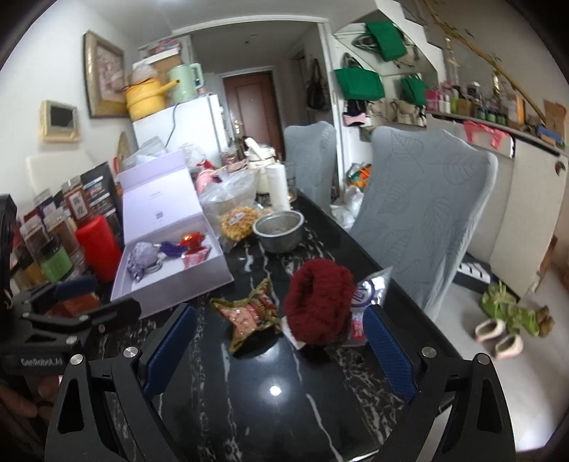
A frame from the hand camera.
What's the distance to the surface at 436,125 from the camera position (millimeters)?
1131 millimeters
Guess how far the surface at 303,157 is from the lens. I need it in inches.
34.3 inches
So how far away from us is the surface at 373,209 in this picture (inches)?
25.4 inches
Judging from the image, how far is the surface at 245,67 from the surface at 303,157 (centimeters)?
337.3 centimeters
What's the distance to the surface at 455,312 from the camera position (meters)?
0.908 meters
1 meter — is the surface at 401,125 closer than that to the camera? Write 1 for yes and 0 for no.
0
